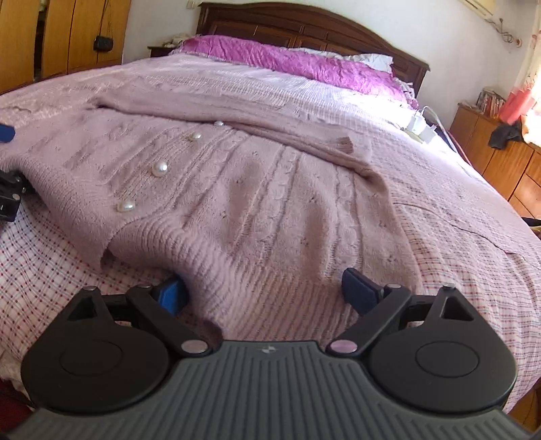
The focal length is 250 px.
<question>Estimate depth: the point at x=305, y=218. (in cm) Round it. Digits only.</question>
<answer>21</answer>
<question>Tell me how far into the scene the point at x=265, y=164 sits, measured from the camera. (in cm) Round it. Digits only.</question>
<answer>27</answer>
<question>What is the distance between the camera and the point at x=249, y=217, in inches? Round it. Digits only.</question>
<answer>8</answer>
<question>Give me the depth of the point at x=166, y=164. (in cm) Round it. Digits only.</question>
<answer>22</answer>
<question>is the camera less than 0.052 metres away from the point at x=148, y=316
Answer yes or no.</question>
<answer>no</answer>
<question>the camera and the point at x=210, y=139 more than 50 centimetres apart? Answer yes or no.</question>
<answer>no</answer>
